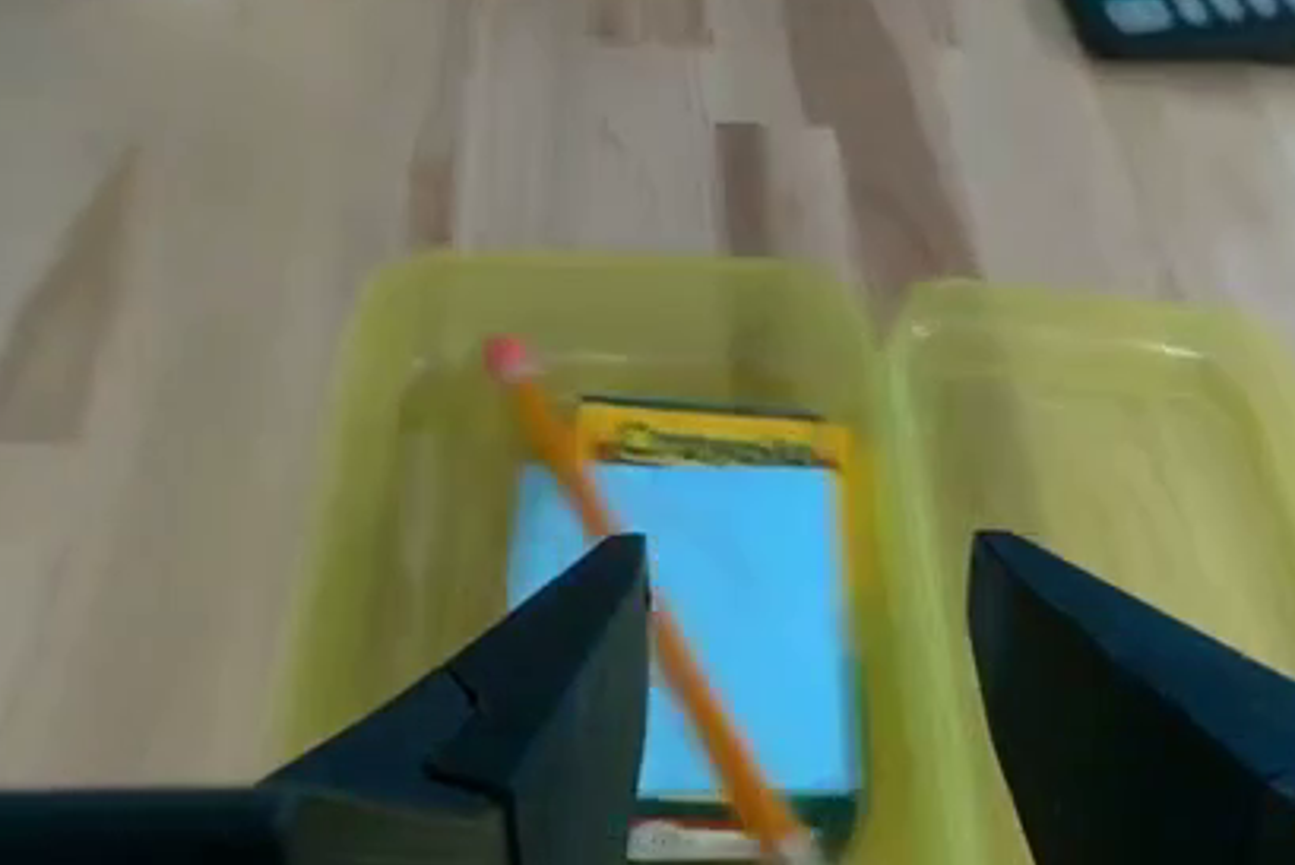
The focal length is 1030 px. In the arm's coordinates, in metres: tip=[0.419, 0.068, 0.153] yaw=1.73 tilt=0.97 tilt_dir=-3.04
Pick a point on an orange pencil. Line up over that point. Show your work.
Orange pencil: pixel (698, 698)
Going straight down, the gripper lands at: (716, 852)
Offset right in the picture ≈ -0.006 m
Offset up in the picture ≈ 0.027 m
Picture right, in the arm's axes = (cos(yaw), sin(yaw)) = (cos(1.73), sin(1.73)) = (-0.159, 0.987)
Picture up, in the arm's axes = (-sin(yaw), cos(yaw)) = (-0.987, -0.159)
Move = offset right · picture right + offset up · picture up = -0.006 · (-0.159, 0.987) + 0.027 · (-0.987, -0.159) = (-0.026, -0.010) m
New position = tip + move = (0.419, 0.068) + (-0.026, -0.010) = (0.393, 0.058) m
Distance to move = √((-0.026)² + (-0.010)²) = 0.028 m
Lined up to begin with (within 0.02 m)? 0.028 ≥ 0.02, so no
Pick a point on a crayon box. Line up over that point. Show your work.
Crayon box: pixel (704, 438)
Going straight down, the gripper lands at: (716, 852)
Offset right in the picture ≈ -0.006 m
Offset up in the picture ≈ 0.096 m
Picture right, in the arm's axes = (cos(yaw), sin(yaw)) = (cos(1.73), sin(1.73)) = (-0.159, 0.987)
Picture up, in the arm's axes = (-sin(yaw), cos(yaw)) = (-0.987, -0.159)
Move = offset right · picture right + offset up · picture up = -0.006 · (-0.159, 0.987) + 0.096 · (-0.987, -0.159) = (-0.094, -0.021) m
New position = tip + move = (0.419, 0.068) + (-0.094, -0.021) = (0.325, 0.047) m
Distance to move = √((-0.094)² + (-0.021)²) = 0.096 m
Lined up to begin with (within 0.02 m)? 0.096 ≥ 0.02, so no
